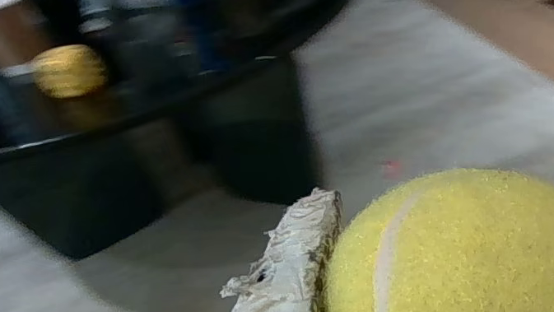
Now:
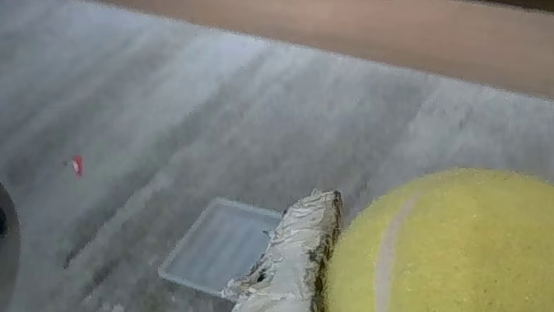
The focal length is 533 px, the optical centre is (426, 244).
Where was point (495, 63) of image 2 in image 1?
out of view
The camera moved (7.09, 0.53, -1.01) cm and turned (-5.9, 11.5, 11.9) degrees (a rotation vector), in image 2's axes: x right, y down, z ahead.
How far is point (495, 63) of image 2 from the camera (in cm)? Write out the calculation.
Match in image 1: out of view, so can't triangulate
Depth by eye ≈ 117.4 cm
